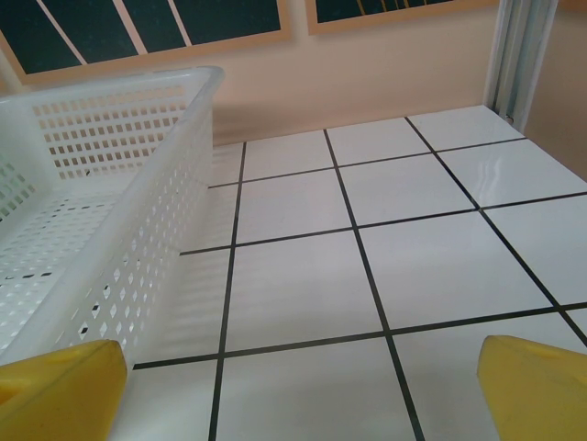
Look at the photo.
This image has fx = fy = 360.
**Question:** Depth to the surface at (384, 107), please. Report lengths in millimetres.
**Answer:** 473 mm

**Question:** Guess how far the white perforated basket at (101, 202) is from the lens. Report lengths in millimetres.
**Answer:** 377 mm

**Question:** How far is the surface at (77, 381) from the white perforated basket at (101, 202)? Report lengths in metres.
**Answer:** 0.34 m

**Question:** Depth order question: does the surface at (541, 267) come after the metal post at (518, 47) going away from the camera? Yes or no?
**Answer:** no

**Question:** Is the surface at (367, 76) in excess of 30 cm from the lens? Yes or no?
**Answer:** yes

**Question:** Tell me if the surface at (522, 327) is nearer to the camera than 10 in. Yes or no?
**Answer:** yes

